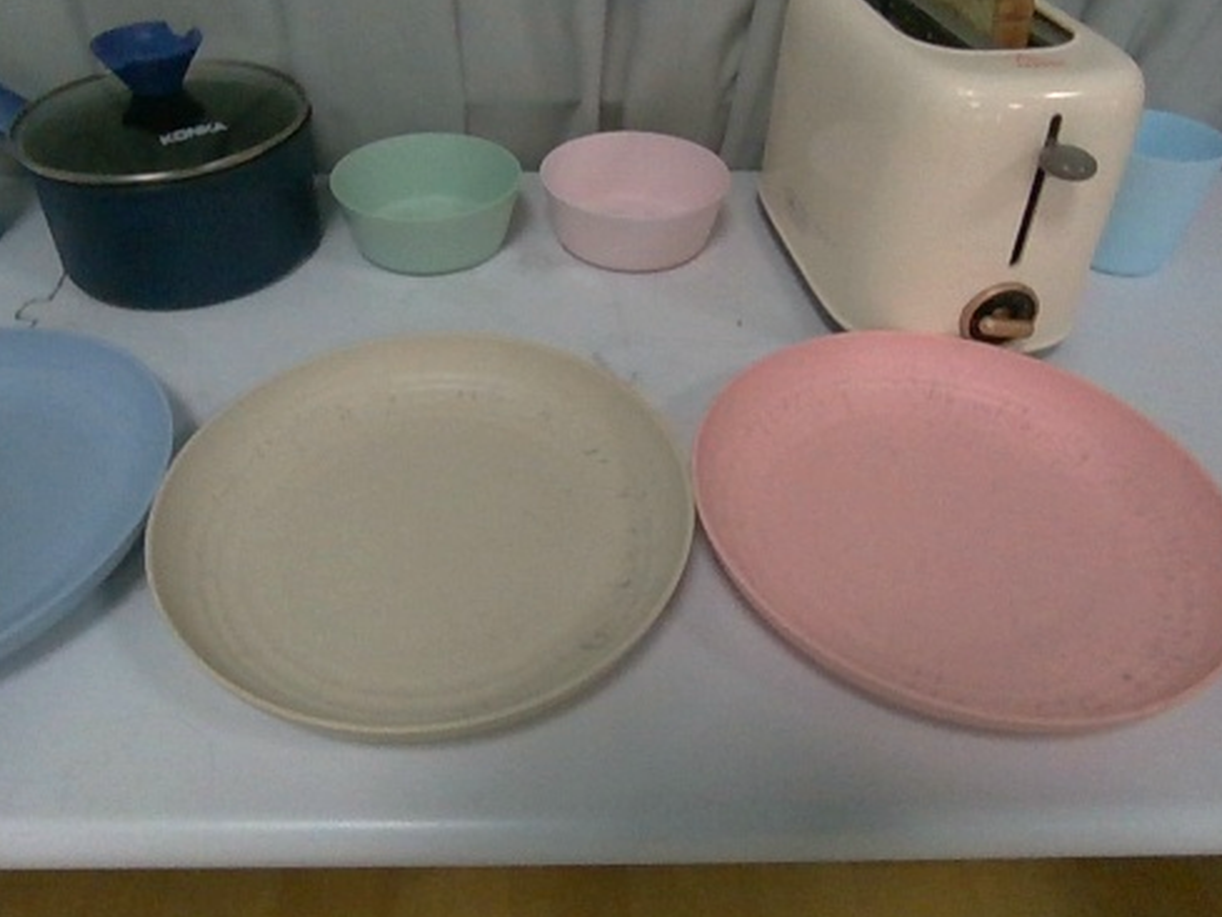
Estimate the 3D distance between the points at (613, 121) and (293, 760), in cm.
48.1
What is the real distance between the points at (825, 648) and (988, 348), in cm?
21.5
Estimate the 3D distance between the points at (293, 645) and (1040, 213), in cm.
38.7
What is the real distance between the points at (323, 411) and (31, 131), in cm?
25.4
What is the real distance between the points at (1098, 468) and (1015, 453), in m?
0.035
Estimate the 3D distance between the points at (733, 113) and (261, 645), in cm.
46.5
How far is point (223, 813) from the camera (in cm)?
33.7
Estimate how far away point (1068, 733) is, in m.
0.354
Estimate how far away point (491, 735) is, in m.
0.342
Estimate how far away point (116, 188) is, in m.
0.564
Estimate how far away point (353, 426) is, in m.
0.485
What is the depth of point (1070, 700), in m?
0.359
